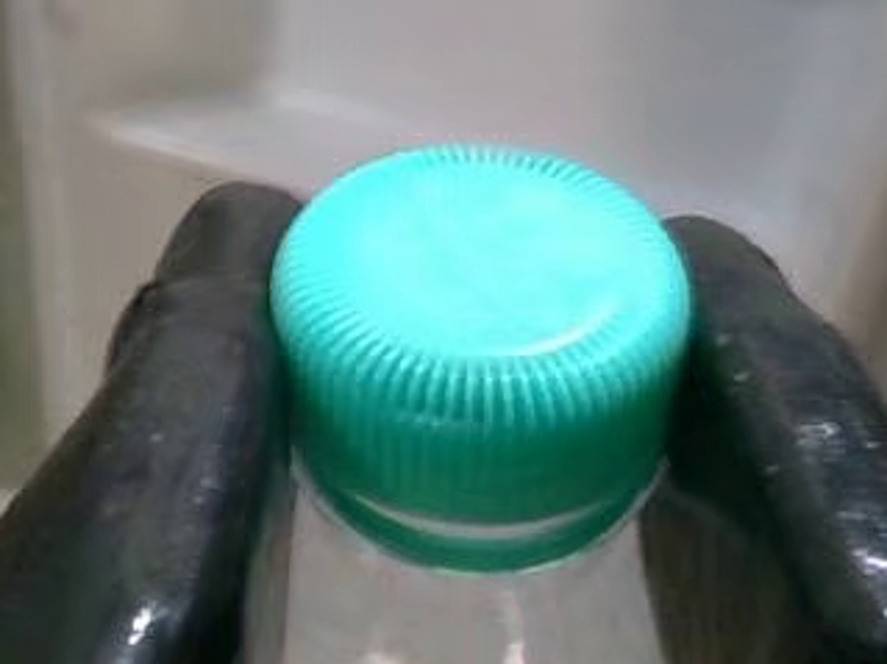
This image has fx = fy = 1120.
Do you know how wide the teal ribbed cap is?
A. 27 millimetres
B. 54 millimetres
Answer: A
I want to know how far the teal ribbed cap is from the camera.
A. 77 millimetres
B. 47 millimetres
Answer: A
